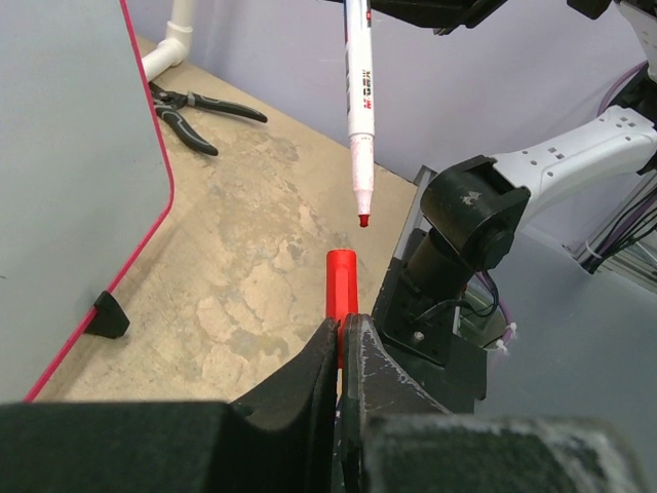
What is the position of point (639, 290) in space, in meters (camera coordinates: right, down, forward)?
(0.517, 0.073, 0.681)

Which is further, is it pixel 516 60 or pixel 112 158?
pixel 516 60

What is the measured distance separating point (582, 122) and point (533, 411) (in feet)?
1.376

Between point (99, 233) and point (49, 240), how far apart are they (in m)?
0.044

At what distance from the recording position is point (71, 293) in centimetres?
27.8

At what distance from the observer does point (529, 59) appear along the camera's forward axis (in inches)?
22.59

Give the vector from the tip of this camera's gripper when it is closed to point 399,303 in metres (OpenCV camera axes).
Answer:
(0.064, 0.031, 0.283)

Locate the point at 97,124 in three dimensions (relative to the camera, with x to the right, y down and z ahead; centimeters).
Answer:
(-14.5, -7.7, 29.2)

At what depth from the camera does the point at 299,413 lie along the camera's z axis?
0.234 feet

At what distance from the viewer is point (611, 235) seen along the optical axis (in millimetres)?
637

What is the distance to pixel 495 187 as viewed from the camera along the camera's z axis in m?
0.385

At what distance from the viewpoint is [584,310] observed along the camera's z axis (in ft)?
1.866

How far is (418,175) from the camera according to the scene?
712 mm

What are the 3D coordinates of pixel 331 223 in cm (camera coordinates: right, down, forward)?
(0.4, -2.6, 50.9)

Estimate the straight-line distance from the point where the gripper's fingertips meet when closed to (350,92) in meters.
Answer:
0.083

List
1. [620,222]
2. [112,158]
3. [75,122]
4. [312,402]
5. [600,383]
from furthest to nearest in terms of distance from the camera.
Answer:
[620,222]
[600,383]
[112,158]
[75,122]
[312,402]

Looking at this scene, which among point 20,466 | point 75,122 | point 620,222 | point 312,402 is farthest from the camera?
point 620,222

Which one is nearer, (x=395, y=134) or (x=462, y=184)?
(x=462, y=184)

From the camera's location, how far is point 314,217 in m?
0.506

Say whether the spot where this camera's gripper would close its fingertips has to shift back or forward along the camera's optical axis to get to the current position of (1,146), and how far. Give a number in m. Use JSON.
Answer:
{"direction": "forward", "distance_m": 0.076}

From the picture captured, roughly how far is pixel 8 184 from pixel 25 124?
0.105 feet

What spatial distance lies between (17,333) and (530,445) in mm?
272

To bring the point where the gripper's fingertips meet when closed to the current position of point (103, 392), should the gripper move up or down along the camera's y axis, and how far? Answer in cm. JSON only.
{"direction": "down", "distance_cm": 6.5}

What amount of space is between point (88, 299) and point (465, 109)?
549 millimetres

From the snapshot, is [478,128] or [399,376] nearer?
[399,376]

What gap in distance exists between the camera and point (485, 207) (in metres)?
0.359

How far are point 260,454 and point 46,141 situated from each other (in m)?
0.263
